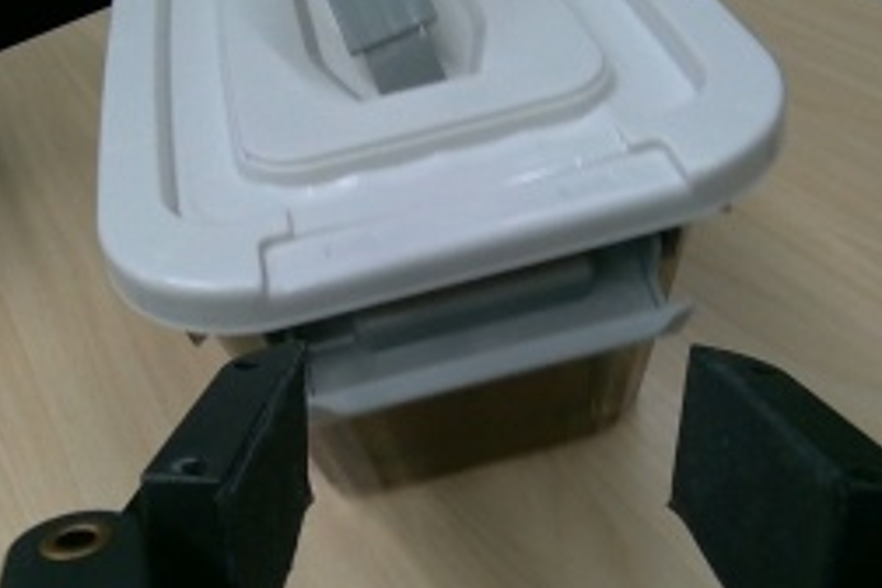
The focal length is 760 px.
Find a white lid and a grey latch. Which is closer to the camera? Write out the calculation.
White lid: pixel (313, 197), depth: about 18.4 cm
Grey latch: pixel (365, 8), depth: about 20.9 cm
Compare the depths: 18.4 < 20.9
Closer to the camera: white lid
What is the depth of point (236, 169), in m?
0.20
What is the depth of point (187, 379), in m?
0.32
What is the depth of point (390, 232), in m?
0.17
